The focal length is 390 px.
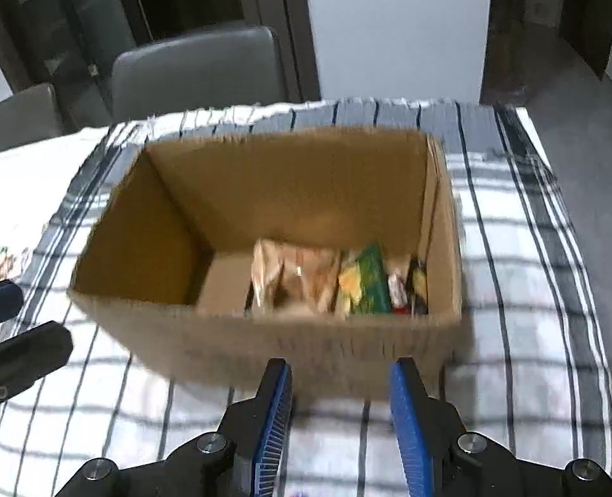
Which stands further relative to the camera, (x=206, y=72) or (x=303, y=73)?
(x=303, y=73)

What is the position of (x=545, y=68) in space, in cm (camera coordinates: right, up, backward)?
(151.2, 119.7, -199.4)

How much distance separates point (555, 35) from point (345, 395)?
340.4 centimetres

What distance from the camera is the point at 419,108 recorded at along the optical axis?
537 mm

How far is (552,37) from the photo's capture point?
91.94 inches

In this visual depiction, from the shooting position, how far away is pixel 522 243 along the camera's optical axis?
1.187 feet

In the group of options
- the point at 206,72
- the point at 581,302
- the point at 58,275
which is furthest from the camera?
the point at 206,72

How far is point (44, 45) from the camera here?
1412 millimetres

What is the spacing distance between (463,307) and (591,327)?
12.9cm

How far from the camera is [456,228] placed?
0.201 metres

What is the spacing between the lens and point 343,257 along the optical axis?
0.367 meters

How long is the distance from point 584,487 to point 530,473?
1.4 cm

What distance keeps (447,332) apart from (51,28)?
2040mm

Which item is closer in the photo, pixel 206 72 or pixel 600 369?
pixel 600 369

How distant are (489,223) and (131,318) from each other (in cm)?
35.2

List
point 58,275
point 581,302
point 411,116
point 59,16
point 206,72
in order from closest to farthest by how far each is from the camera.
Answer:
point 581,302 → point 58,275 → point 411,116 → point 206,72 → point 59,16

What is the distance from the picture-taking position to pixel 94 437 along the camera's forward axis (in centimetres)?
30.4

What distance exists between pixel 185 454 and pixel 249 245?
31.6 centimetres

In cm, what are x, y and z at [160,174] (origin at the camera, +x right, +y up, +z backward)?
(-12.7, 6.4, -32.0)

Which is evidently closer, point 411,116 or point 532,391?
point 532,391

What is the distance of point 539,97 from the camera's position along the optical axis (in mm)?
1772

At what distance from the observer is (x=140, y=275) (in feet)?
0.990

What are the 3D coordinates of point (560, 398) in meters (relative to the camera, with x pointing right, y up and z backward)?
(0.210, -0.124, -0.258)
